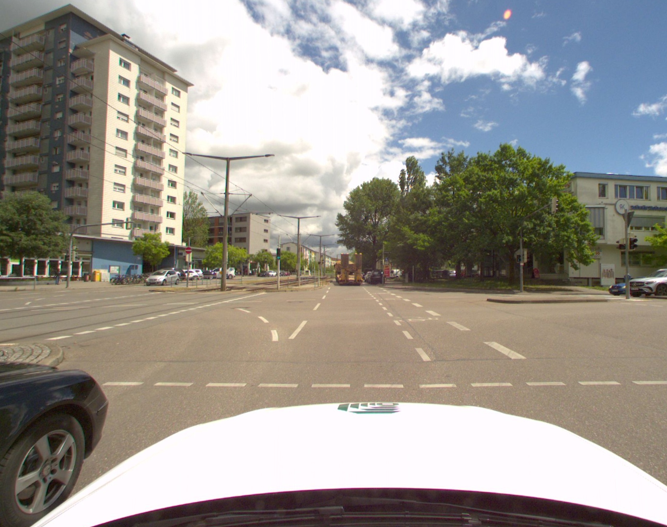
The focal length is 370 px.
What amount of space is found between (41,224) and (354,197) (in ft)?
167

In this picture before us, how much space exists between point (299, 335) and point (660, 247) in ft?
140

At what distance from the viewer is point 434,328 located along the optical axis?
9198 mm

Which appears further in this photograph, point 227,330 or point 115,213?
point 115,213

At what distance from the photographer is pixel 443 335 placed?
27.1ft

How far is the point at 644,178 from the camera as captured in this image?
1322 inches

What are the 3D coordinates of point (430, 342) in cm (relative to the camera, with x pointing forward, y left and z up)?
(744, -198, -158)

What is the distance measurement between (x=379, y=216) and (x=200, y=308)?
2489 inches

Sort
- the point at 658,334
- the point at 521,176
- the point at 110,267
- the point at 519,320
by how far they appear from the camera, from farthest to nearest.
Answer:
the point at 110,267 → the point at 521,176 → the point at 519,320 → the point at 658,334

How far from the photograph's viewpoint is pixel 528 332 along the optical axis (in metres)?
8.31

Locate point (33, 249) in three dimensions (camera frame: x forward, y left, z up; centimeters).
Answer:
(3872, 2879, 136)

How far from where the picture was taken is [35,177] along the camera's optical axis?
62.9 metres

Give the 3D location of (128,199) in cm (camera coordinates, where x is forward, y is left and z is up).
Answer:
(6168, 3189, 997)

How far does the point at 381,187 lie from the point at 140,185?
4349cm

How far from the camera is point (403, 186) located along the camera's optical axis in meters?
72.6

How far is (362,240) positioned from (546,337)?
71.9 meters

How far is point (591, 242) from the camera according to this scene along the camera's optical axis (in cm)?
2834

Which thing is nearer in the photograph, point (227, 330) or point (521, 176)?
point (227, 330)

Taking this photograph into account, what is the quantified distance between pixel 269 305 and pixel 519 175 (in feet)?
74.6

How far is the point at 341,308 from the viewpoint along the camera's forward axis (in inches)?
582

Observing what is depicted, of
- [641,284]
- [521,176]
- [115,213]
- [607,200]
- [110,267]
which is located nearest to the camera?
[641,284]

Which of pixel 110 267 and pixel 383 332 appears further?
pixel 110 267

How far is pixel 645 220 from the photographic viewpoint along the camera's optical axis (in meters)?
33.8
